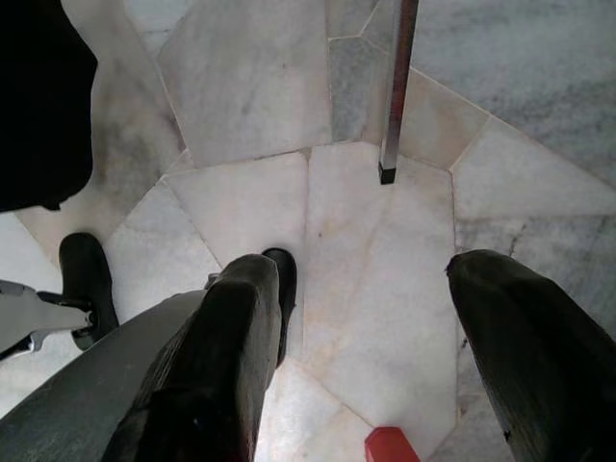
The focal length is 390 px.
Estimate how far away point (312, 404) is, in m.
0.653
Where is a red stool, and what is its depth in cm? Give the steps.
Position in the image: (388, 445)
Endpoints: (365, 444), (410, 444)
Size in the image = 410 − 365 = 45 px
Physical size ≈ 7.1 cm
Depth = focal length × physical size ÷ size in the image = 390 × 7.1 ÷ 45 = 61.5 cm
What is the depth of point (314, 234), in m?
0.645
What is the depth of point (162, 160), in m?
0.643
